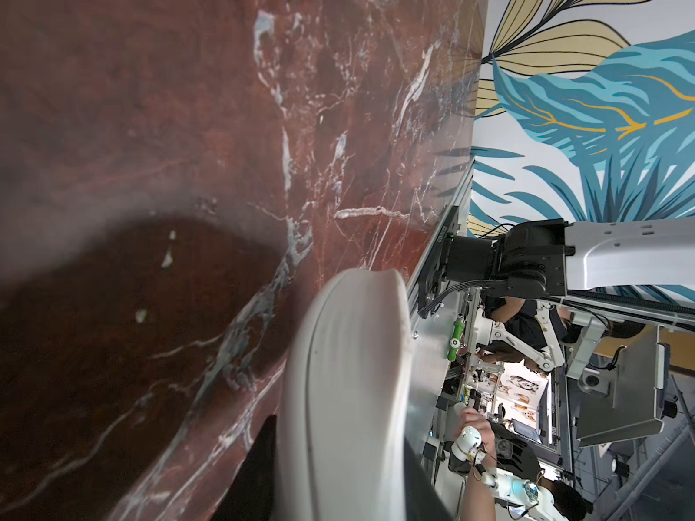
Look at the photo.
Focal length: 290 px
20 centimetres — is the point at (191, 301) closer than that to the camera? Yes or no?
yes
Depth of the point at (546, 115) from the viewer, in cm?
roughly 56.7 centimetres
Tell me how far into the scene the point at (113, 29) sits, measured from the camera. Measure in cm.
roughly 5.9 centimetres
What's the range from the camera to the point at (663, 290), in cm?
roughly 63.5 centimetres
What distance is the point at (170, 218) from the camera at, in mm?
roughly 77 millimetres
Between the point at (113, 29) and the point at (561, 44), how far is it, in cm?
roughly 67.0 centimetres
